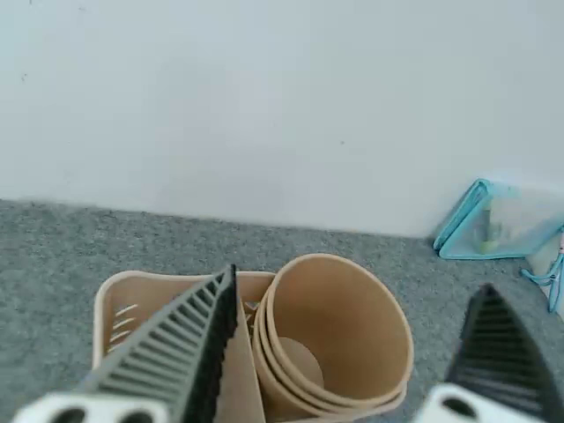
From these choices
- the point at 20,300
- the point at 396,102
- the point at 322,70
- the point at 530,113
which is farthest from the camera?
the point at 530,113

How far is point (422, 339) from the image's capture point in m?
0.43

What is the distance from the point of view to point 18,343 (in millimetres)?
283

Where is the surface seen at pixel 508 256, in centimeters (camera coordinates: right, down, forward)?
(34.8, 6.6, 61.4)

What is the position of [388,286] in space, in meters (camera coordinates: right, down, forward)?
(0.124, 0.086, 0.461)

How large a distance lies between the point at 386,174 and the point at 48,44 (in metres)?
0.35

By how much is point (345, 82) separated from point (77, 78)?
0.22m

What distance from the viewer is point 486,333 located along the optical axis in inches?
3.64

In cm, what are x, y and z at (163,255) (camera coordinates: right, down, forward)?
(-11.0, 3.9, 37.1)

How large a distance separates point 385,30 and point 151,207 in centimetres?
26.8

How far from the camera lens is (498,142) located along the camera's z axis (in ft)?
1.54

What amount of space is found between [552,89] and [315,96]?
26.9 centimetres

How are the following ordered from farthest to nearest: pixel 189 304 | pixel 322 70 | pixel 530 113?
pixel 530 113, pixel 322 70, pixel 189 304

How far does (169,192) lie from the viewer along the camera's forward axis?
0.40 metres

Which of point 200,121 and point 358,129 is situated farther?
point 358,129

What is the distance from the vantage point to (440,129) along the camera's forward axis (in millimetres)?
432

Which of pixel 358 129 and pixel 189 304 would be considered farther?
pixel 358 129

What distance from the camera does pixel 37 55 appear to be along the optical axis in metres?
0.27

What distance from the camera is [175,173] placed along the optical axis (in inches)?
15.00

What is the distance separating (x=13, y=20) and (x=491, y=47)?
1.251 feet

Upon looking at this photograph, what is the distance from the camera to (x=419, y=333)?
0.43 m

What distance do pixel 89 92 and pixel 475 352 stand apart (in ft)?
1.01

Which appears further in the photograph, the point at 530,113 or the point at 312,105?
the point at 530,113
